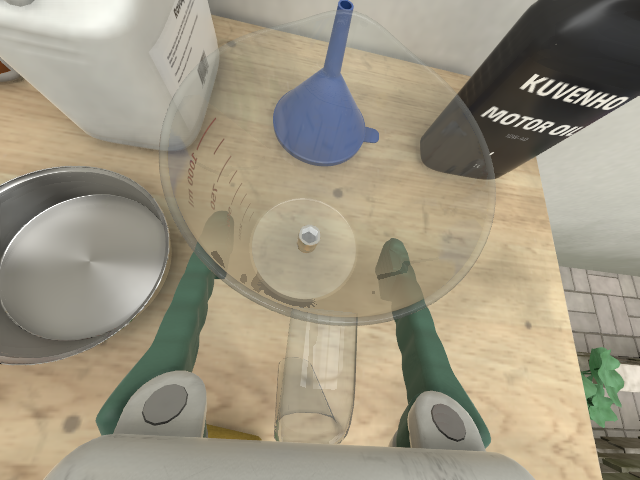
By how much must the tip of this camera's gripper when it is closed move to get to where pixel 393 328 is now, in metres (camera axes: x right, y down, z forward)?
(0.084, 0.087, 0.065)

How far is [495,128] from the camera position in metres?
0.23

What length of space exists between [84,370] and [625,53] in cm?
46.3

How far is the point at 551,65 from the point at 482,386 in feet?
0.93

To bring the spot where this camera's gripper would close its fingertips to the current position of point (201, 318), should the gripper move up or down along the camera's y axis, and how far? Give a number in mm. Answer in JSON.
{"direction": "down", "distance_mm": 30}

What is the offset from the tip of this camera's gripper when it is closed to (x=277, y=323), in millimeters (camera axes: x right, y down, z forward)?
(-33, 76, 49)

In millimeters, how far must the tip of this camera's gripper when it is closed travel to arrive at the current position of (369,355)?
135

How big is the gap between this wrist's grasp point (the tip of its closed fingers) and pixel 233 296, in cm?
10.3

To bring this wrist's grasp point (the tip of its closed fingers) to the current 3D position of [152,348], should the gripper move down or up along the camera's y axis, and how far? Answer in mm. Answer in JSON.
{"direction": "down", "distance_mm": 30}

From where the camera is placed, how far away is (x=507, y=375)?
0.811ft

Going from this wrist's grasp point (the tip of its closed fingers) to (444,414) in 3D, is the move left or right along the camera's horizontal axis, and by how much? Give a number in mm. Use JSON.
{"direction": "right", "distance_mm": 44}

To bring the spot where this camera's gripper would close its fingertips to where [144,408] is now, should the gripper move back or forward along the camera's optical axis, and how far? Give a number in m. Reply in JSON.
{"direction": "back", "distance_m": 0.121}

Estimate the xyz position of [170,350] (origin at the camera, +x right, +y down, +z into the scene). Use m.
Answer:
(-0.046, 0.034, 0.073)

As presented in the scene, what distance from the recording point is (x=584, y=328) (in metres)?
1.31

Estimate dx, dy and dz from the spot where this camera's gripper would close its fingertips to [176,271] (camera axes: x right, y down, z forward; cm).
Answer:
(-12.8, 2.6, 4.7)

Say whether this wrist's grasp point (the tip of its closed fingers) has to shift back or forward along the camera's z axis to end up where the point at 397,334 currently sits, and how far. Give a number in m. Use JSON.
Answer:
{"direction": "back", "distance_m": 0.055}

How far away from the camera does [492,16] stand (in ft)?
0.97

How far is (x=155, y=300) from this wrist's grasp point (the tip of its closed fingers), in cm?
15.5

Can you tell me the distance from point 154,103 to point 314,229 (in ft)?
0.55

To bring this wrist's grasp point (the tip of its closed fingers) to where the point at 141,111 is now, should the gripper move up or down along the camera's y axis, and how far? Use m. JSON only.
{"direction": "up", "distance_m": 0.112}
